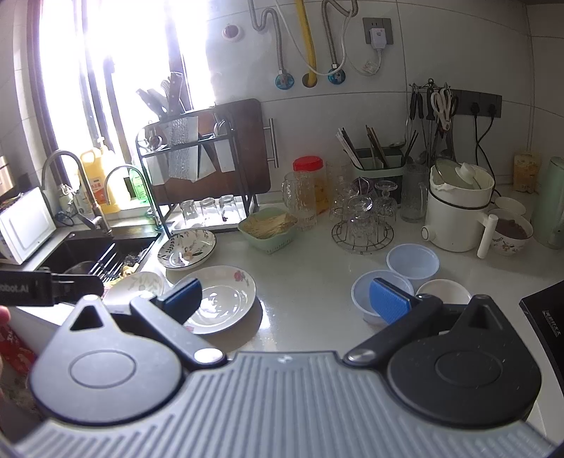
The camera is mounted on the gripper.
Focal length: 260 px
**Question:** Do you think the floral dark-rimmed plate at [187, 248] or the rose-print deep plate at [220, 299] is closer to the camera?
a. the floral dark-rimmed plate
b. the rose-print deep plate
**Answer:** b

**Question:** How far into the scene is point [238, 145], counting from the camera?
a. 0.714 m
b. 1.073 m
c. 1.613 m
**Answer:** a

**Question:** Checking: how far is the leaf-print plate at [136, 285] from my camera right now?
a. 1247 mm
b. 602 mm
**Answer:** b

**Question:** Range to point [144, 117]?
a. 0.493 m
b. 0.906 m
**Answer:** b

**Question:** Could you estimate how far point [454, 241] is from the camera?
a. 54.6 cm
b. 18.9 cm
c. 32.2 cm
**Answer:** a

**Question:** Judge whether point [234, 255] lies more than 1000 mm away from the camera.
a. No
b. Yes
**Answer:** a

